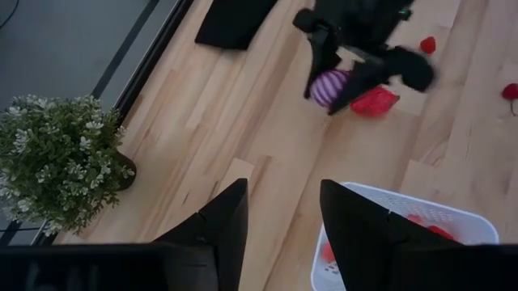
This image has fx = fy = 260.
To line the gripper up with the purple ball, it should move 3.0 inches to the right and 0.8 inches up.
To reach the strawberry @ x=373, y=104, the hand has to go right.
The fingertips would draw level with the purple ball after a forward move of 9.7 inches.
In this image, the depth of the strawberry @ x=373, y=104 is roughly 16.5 inches.
